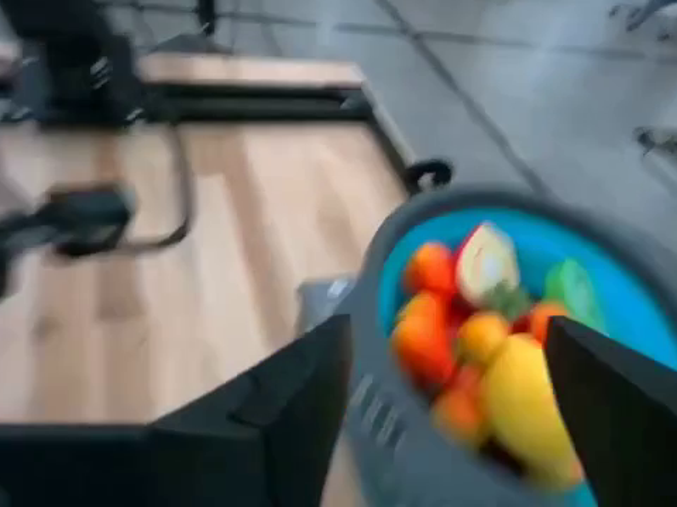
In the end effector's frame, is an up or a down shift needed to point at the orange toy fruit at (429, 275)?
down
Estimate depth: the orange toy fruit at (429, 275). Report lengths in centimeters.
roughly 25.7 cm
